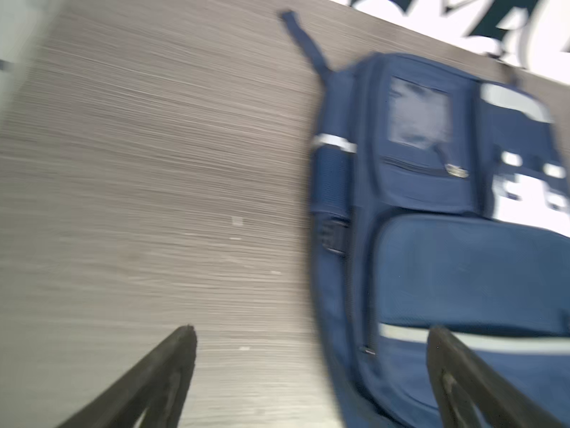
- What is the distance between the camera and the spot at (259, 93)? Reply in plain English.
- The depth is 32.2 centimeters.
- Could you check which is nearer to the camera, the spot at (376, 103) or the spot at (117, 368)? Reply in plain English.
- Pretty sure it's the spot at (117, 368).
- At what distance from the camera does the bag at (476, 266) appear? Reply in plain English.
- Its depth is about 22.4 centimeters.
- What margin of depth does the spot at (439, 159) have over the spot at (170, 373)? Reply in plain English.
- Something like 17.7 centimeters.
- Estimate the true distance between the spot at (376, 103) and the bag at (476, 266). Reply in plain English.
- Roughly 19.3 centimeters.
- how far away is the spot at (117, 368) from the spot at (259, 93)
Reply in plain English.
- They're about 31.2 centimeters apart.
- In this picture, how far from the camera is the spot at (539, 16)? Reply in plain English.
- It's roughly 38.3 centimeters from the lens.
- What is the depth value of the spot at (322, 187)? Reply in plain English.
- Looks like 25.8 centimeters.
